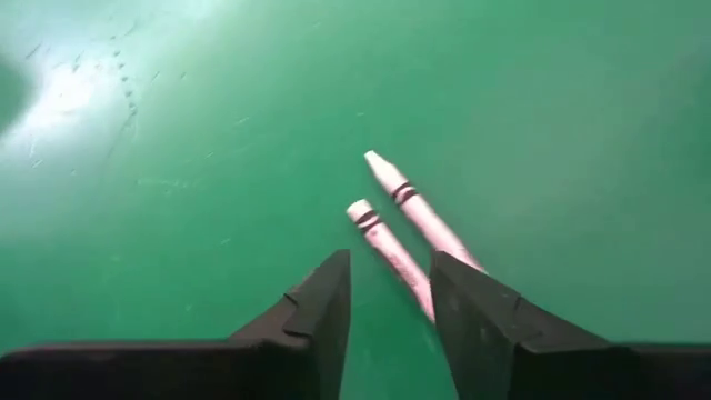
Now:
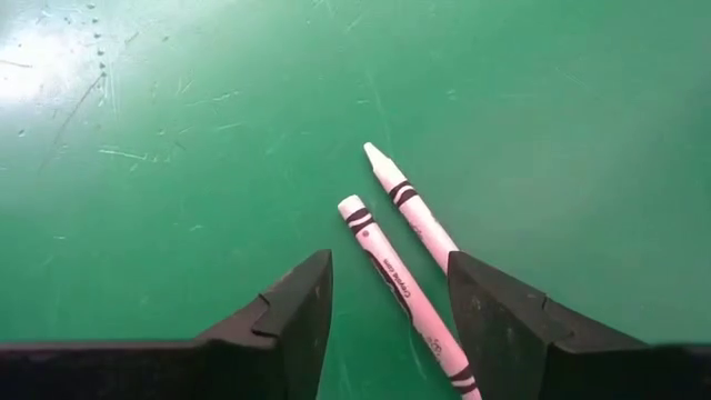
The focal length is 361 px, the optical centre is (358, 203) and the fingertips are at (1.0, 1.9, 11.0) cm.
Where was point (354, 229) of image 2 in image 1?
[363, 230]
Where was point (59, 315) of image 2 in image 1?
[121, 323]
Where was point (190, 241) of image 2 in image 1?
[221, 253]
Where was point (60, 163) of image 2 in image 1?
[107, 194]
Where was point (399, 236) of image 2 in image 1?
[404, 233]
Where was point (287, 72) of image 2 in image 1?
[291, 94]
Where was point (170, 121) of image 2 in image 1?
[195, 149]
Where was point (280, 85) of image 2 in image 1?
[286, 105]
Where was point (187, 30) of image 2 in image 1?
[202, 65]
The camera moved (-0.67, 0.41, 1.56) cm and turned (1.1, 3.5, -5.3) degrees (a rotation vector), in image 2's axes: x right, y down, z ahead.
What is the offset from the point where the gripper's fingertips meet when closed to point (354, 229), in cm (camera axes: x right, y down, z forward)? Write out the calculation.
Match in image 1: (363, 230)
Lens distortion: small
Corrected for the turn = (363, 230) rotated by (-1.1, -3.5, 5.3) degrees = (338, 236)
Disparity in x = 338 - 354 = -16 px
Pixels from centre = 338 - 358 = -20 px
Depth = (focal length * move right - pixels from centre * move ahead) / disparity = (361 * (-0.67) - (-20) * 1.56) / (-16) = (-241.87 - (-31.2)) / (-16) = -210.67 / (-16) = 13.2 cm
Right of the camera = (x - centre x) * depth / focal length = (354 - 358) * 13.2 / 361 = -0.1 cm
Down from the camera = (y - centre y) * depth / focal length = (229 - 203) * 13.2 / 361 = 1.0 cm
Offset = (right, down, depth) - fingertips = (-0.1, 1.0, 13.2) - (1.0, 1.9, 11.0) = (-1.1, -0.9, 2.2) cm
Would the fingertips close on that exact spot? no
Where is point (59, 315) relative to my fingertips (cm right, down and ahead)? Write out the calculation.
Match in image 1: (121, 323)
Lens distortion: small
Corrected for the turn = (121, 323) rotated by (-1.1, -3.5, 5.3) degrees = (75, 312)
Disparity in x = 75 - 59 = 16 px
Pixels from centre = 75 - 358 = -283 px
Depth = (focal length * move right - pixels from centre * move ahead) / disparity = (361 * (-0.67) - (-283) * 1.56) / 16 = (-241.87 - (-441.48)) / 16 = 199.61 / 16 = 12.5 cm
Right of the camera = (x - centre x) * depth / focal length = (59 - 358) * 12.5 / 361 = -10.4 cm
Down from the camera = (y - centre y) * depth / focal length = (315 - 203) * 12.5 / 361 = 3.9 cm
Offset = (right, down, depth) - fingertips = (-10.4, 3.9, 12.5) - (1.0, 1.9, 11.0) = (-11.4, 2.0, 1.5) cm
Would the fingertips close on that exact spot? no
